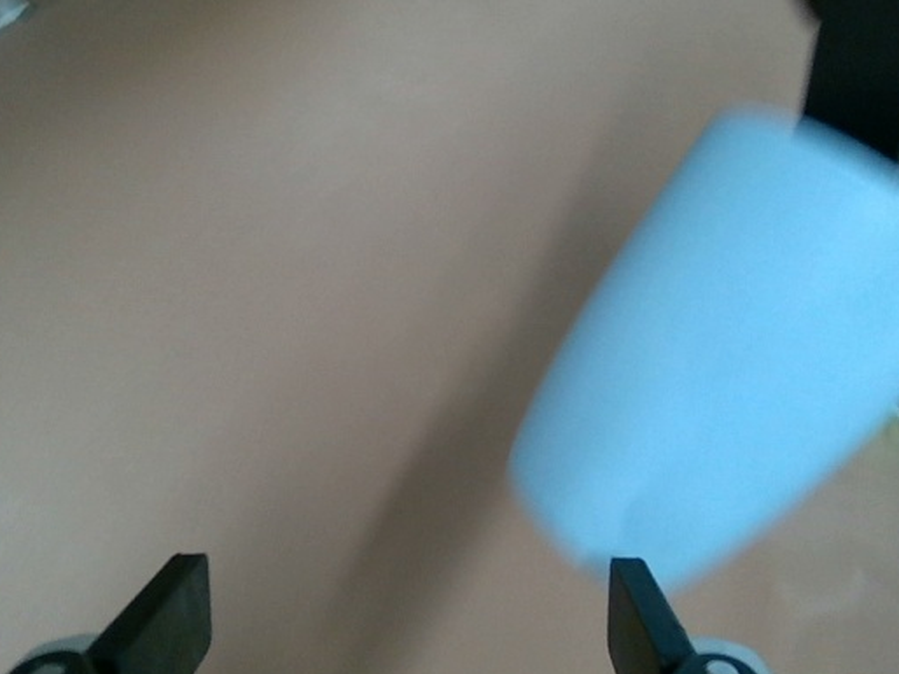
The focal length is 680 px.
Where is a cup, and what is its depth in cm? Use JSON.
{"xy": [747, 358], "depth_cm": 18.5}
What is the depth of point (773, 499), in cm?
19.2
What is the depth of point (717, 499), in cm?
19.2
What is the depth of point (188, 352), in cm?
47.3
